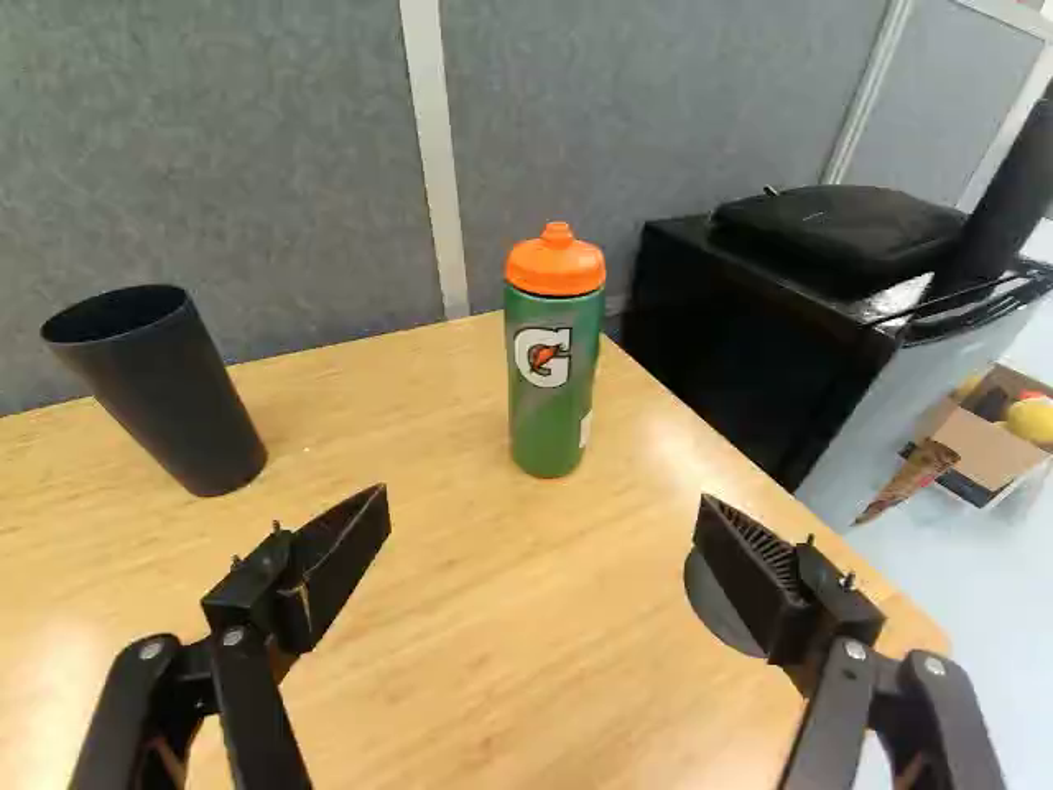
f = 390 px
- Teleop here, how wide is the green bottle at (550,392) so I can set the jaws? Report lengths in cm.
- About 7.1 centimeters.
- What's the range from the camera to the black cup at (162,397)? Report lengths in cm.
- 27.4 centimeters from the camera.
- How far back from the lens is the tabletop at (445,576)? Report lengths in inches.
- Close to 11.8 inches.
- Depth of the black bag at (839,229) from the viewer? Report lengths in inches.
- Somewhere near 20.6 inches.
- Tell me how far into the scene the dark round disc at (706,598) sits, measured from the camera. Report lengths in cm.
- Looks like 29.1 centimeters.
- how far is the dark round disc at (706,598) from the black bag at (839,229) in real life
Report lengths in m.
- Approximately 0.533 meters.
